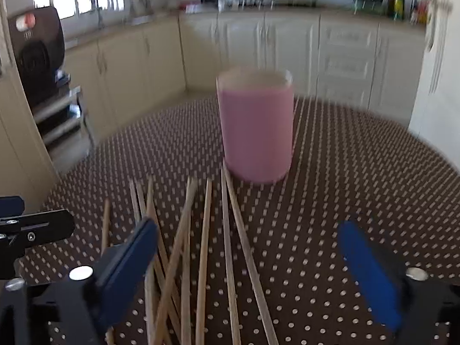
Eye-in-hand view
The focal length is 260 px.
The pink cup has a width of 7.3 cm.
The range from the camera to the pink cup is 23.5 cm.
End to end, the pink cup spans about 12.8 cm.
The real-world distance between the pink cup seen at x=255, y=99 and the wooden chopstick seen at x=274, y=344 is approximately 20.1 cm.
